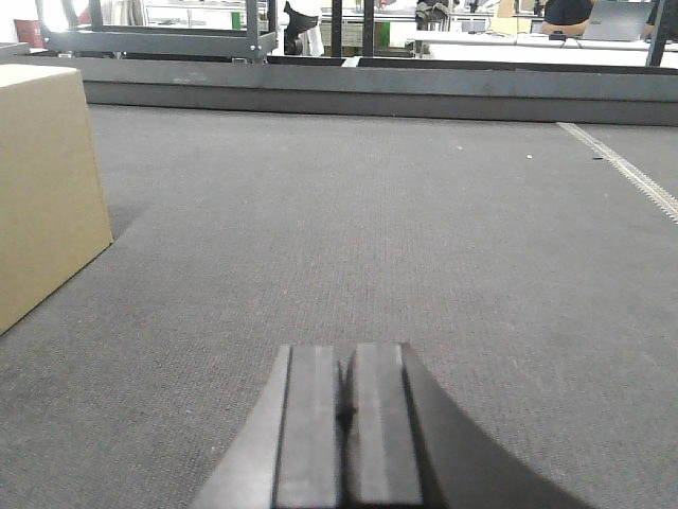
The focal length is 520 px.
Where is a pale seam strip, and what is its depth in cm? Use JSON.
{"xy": [625, 170], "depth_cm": 67.1}
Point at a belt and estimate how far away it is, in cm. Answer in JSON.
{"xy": [424, 234], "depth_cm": 49.7}
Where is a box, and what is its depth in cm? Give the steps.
Position in the image: (42, 180)
Endpoints: (56, 67), (56, 288)
Size in the image = 288 - 67 = 221 px
True size ~ 16.6 cm
Depth = focal length * true size / size in the image = 520 * 16.6 / 221 = 39.1 cm
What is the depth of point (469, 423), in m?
0.085
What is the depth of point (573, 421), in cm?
28.8
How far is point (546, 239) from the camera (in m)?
0.492
